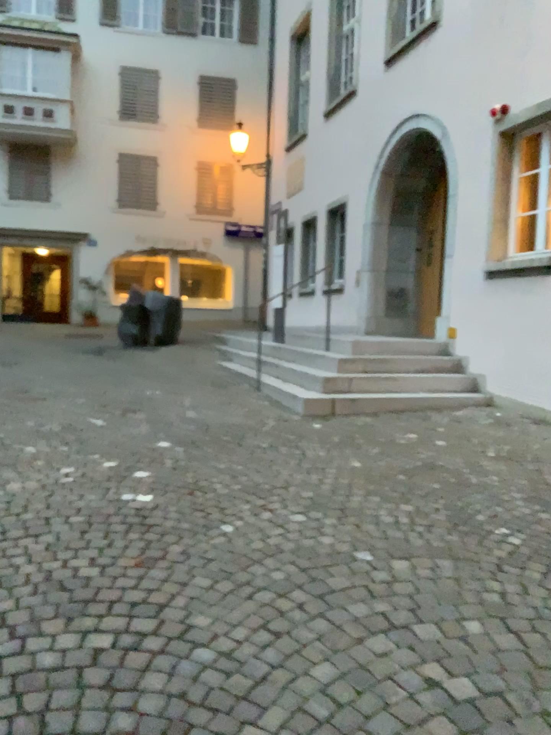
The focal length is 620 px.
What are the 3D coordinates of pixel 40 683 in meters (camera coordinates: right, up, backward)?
(-0.76, -1.05, -2.00)

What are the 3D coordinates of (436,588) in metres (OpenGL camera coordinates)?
(0.70, -0.98, -2.65)

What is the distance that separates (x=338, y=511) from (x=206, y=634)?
136 centimetres

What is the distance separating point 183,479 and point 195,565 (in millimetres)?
1161

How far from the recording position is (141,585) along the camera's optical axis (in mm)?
2621

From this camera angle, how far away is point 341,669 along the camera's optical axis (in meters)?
2.12

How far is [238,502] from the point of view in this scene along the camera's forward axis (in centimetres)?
359

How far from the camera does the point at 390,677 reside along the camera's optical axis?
2.08 m

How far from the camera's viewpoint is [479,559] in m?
2.93

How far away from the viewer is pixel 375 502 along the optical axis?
3.63 meters

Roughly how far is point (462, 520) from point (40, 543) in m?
2.21

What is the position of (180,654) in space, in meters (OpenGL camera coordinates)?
(-0.33, -1.04, -2.18)

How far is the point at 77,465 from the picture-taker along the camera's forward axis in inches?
163

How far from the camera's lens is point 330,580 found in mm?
2713

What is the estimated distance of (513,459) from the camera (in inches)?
176

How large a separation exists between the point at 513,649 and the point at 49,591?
6.02 feet
